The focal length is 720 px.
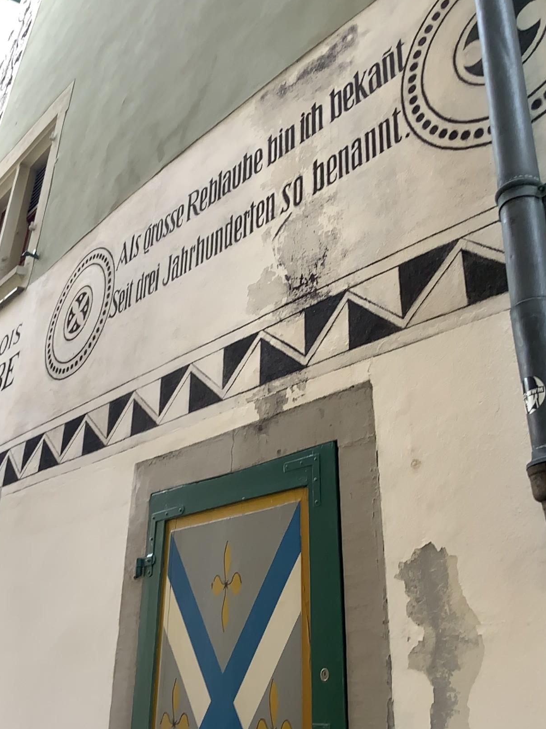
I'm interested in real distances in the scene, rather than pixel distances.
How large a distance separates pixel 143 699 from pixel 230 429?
954 millimetres

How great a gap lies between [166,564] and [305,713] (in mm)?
770

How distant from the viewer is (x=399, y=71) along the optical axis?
2320mm

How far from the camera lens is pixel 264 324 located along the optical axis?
8.12 ft

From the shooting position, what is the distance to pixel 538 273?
1.57 m

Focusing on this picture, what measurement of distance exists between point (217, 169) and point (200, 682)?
1.95m

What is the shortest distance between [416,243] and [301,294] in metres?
0.47

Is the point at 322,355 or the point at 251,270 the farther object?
the point at 251,270

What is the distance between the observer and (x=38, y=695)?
2914 millimetres

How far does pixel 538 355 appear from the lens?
59.1 inches

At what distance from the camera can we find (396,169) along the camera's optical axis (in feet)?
7.20

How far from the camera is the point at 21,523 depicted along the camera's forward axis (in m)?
3.49

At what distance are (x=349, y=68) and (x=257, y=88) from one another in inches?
22.6

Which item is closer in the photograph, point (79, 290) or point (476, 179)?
point (476, 179)

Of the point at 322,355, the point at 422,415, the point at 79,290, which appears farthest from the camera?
the point at 79,290

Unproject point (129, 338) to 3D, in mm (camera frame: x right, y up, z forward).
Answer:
(-638, 118, 3206)

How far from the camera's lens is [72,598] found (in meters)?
2.93

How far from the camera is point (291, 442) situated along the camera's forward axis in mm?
2225

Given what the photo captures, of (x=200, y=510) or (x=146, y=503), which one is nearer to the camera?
(x=200, y=510)

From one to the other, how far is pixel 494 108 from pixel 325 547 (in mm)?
1232

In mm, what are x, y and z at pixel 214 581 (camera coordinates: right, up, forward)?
(-187, -687, 2312)

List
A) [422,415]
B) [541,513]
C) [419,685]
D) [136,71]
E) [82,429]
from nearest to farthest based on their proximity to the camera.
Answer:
[541,513], [419,685], [422,415], [82,429], [136,71]

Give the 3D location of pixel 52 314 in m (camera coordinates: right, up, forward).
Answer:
(-1.24, 0.28, 4.03)
